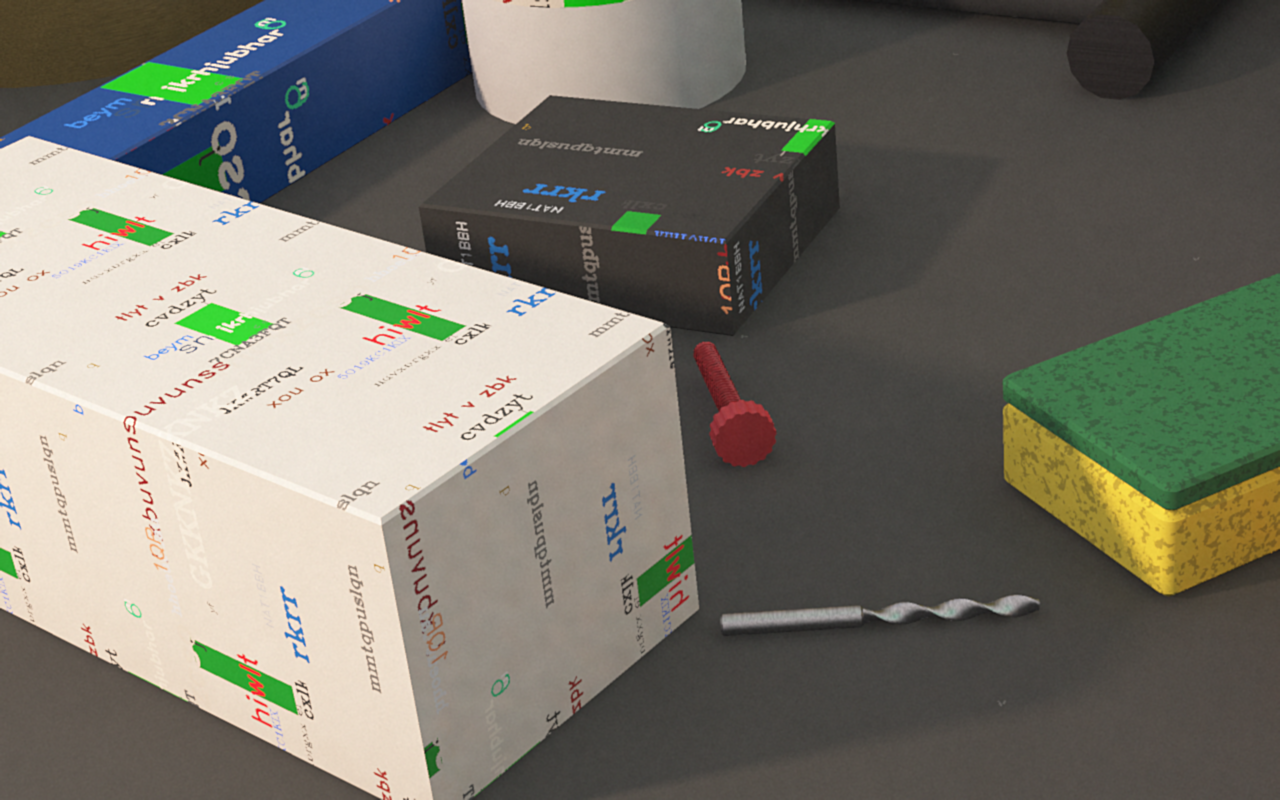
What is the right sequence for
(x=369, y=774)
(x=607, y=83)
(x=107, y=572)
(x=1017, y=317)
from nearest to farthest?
(x=369, y=774) → (x=107, y=572) → (x=1017, y=317) → (x=607, y=83)

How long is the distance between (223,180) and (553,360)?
25.4 cm

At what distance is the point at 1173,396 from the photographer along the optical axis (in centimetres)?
45.6

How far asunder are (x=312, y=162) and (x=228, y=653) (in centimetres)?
27.3

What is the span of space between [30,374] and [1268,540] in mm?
249

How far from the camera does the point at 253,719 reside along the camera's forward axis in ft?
1.407

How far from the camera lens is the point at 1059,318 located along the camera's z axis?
54.5 centimetres

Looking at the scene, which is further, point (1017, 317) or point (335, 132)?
point (335, 132)

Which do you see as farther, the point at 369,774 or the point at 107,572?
the point at 107,572

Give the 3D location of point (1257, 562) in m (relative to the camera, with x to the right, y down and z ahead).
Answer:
(0.126, 0.033, 0.450)

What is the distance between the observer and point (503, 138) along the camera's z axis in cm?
60.8

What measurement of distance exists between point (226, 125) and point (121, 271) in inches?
6.99

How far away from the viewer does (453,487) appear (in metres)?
0.382

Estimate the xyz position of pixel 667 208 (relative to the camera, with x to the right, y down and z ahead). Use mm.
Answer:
(7, -49, 559)

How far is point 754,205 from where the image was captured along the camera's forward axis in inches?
21.86

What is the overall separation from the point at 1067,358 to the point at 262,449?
0.180 meters

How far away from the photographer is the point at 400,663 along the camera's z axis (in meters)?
0.385

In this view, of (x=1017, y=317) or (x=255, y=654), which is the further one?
(x=1017, y=317)

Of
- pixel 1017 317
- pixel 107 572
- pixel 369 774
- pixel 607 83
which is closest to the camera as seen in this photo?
pixel 369 774

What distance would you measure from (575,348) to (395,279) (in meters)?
0.052

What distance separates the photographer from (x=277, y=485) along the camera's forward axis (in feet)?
1.261

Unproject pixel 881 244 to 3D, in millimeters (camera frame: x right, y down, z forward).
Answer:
(65, -42, 590)

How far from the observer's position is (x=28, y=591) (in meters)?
0.467
